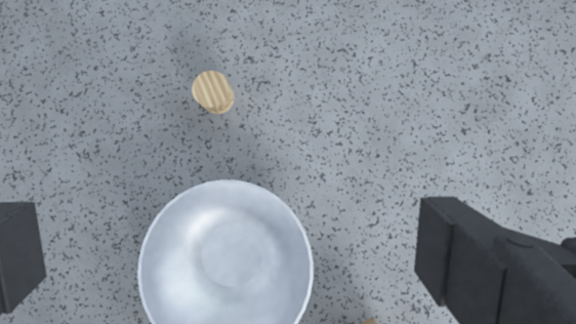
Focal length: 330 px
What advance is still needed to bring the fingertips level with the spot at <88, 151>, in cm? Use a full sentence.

The fingertips would draw even with the spot at <88, 151> after a forward move of 29.8 centimetres.

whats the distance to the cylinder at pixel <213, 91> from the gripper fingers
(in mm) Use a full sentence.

The straight-line distance between the gripper tips and the cylinder at pixel <213, 91> is 276 millimetres.

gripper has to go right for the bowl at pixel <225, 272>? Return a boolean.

False

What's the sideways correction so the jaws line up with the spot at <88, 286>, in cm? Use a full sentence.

Compared with the fingertips, the spot at <88, 286> sits off to the side by 19.2 centimetres left.

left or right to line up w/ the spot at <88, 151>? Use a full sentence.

For alignment with the spot at <88, 151>, the direction of travel is left.

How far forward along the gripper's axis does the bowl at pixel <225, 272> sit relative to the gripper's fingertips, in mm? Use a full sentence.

Along the tool axis, the bowl at pixel <225, 272> sits beyond the tool tip by 246 millimetres.

